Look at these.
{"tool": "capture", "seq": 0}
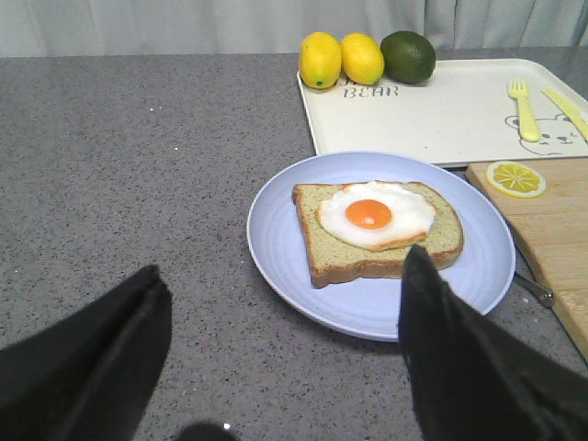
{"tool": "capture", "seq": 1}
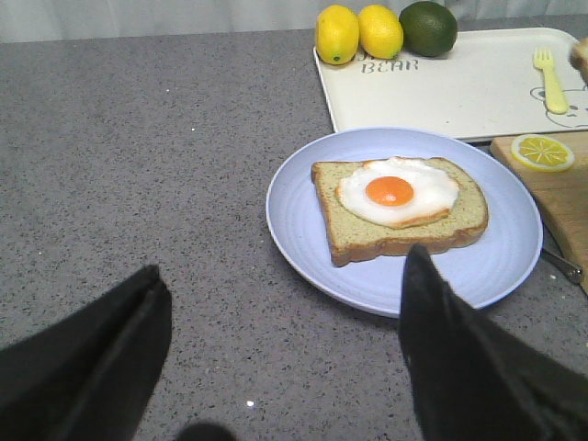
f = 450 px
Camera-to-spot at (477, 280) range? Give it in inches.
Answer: 13.7 inches or so.
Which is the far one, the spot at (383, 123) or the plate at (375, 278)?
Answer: I think the spot at (383, 123).
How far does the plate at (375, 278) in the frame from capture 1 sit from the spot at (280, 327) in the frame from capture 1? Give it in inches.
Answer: It's about 3.3 inches.
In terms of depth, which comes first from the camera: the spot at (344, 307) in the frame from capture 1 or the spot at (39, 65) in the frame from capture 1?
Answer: The spot at (344, 307) in the frame from capture 1.
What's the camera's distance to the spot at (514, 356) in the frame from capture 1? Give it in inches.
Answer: About 3.0 inches from the camera.
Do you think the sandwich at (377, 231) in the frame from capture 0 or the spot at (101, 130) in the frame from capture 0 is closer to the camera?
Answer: Should be the sandwich at (377, 231) in the frame from capture 0.
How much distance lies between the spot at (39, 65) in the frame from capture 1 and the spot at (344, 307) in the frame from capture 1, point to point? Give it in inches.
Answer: That's roughly 22.7 inches.
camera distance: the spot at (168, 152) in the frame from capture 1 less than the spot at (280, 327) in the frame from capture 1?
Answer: No
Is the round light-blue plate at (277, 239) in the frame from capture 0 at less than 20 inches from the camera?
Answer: Yes
